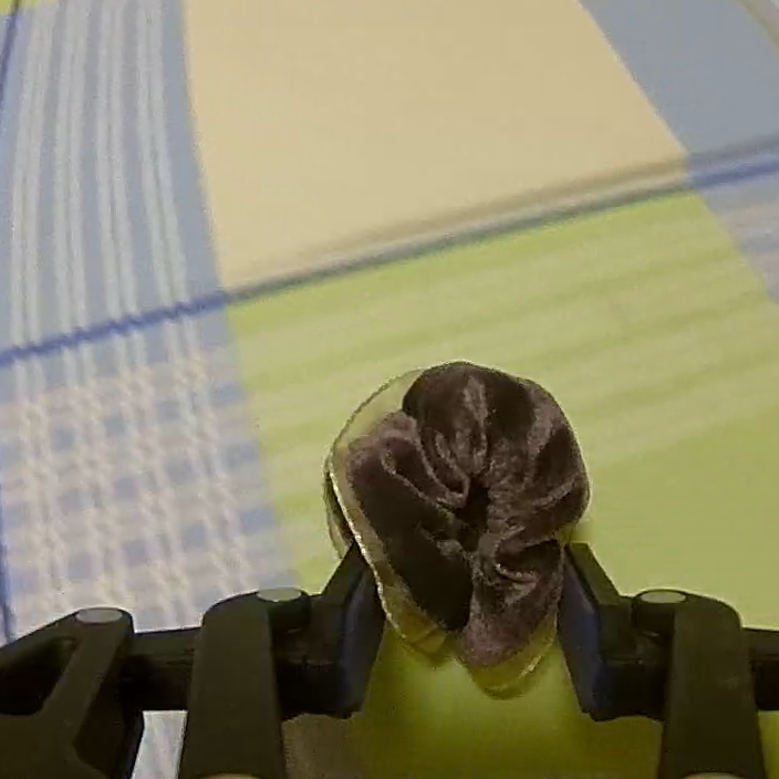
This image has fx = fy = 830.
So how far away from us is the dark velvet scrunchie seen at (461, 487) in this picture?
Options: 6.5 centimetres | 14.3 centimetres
14.3 centimetres
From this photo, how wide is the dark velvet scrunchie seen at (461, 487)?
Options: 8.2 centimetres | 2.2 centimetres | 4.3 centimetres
4.3 centimetres
